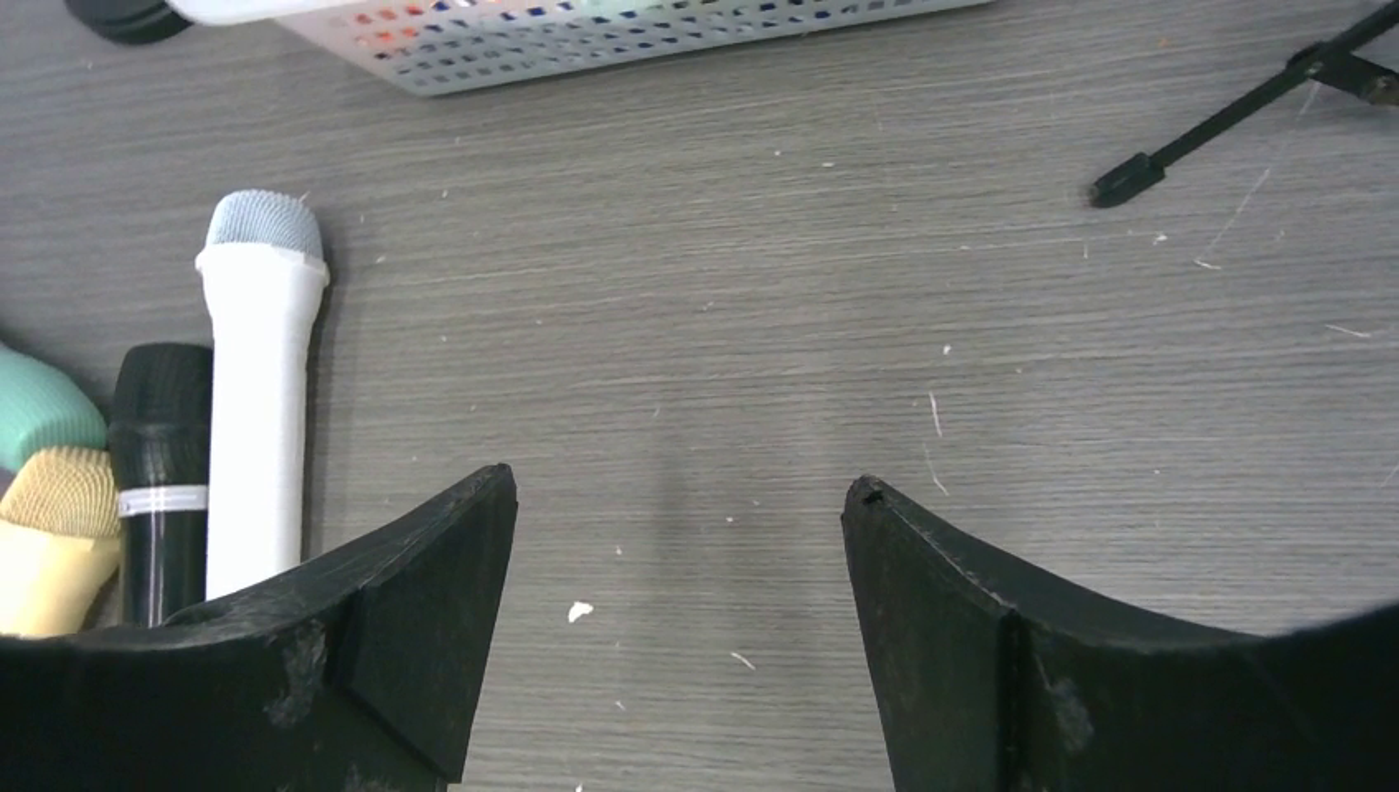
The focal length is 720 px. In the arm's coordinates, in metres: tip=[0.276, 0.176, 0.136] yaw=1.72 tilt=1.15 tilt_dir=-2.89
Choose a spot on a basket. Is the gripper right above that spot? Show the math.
Basket: at (449, 45)
Going straight down, the gripper lands at: (756, 537)
Offset right in the picture ~ -0.110 m
Offset up in the picture ~ 0.190 m
Picture right, in the arm's axes = (cos(yaw), sin(yaw)) = (cos(1.72), sin(1.72)) = (-0.149, 0.989)
Picture up, in the arm's axes = (-sin(yaw), cos(yaw)) = (-0.989, -0.149)
Move = offset right * picture right + offset up * picture up = -0.110 * (-0.149, 0.989) + 0.190 * (-0.989, -0.149) = (-0.172, -0.137) m
New position = tip + move = (0.276, 0.176) + (-0.172, -0.137) = (0.104, 0.039) m
Length of the move = sqrt((-0.172)**2 + (-0.137)**2) = 0.220 m
Lined up (within 0.02 m)? 0.220 >= 0.02, so no
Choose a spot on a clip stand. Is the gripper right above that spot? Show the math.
Clip stand: at (1328, 65)
Going straight down, the gripper lands at: (756, 537)
Offset right in the picture ~ 0.187 m
Offset up in the picture ~ 0.136 m
Picture right, in the arm's axes = (cos(yaw), sin(yaw)) = (cos(1.72), sin(1.72)) = (-0.149, 0.989)
Picture up, in the arm's axes = (-sin(yaw), cos(yaw)) = (-0.989, -0.149)
Move = offset right * picture right + offset up * picture up = 0.187 * (-0.149, 0.989) + 0.136 * (-0.989, -0.149) = (-0.162, 0.165) m
New position = tip + move = (0.276, 0.176) + (-0.162, 0.165) = (0.114, 0.341) m
Length of the move = sqrt((-0.162)**2 + 0.165**2) = 0.231 m
Lined up (within 0.02 m)? 0.231 >= 0.02, so no
